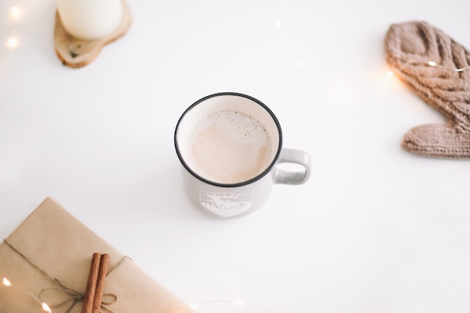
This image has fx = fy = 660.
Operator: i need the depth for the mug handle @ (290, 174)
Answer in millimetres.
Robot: 572 millimetres
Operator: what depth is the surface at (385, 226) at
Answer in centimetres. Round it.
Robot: 61 centimetres
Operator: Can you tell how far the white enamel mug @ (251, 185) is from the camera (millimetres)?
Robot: 533 millimetres
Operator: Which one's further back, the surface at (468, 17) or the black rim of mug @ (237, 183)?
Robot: the surface at (468, 17)
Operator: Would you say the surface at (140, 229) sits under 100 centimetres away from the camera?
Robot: yep
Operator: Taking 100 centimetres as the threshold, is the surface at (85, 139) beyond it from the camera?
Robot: nope
